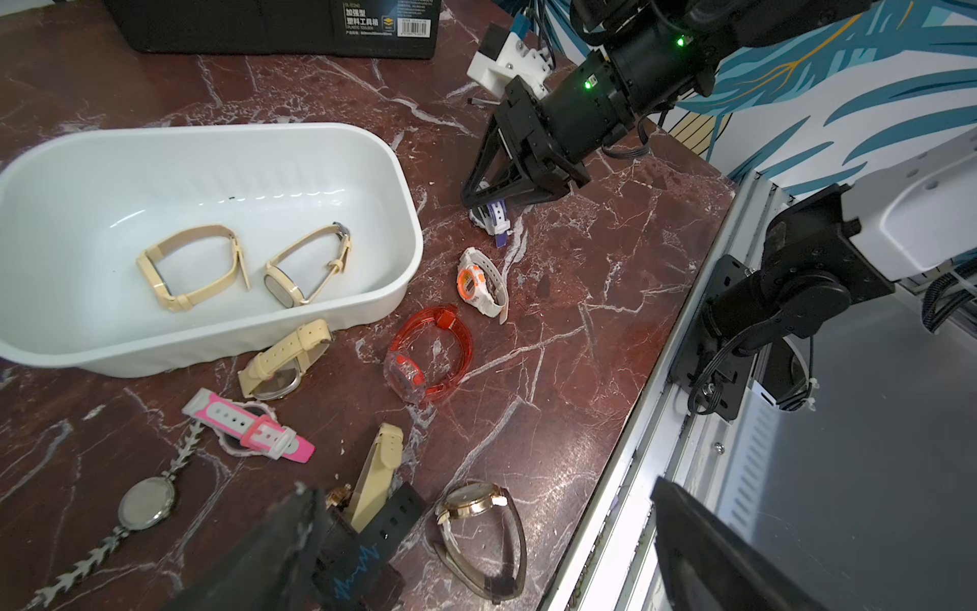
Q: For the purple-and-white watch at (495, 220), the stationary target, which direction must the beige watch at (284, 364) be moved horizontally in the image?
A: right
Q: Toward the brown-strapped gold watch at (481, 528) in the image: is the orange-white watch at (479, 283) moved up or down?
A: down
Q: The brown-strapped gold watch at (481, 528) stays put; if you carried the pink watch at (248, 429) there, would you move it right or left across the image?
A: right
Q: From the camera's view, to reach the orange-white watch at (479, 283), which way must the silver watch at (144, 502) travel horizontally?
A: right
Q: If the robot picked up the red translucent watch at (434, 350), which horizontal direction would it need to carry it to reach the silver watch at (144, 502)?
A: left
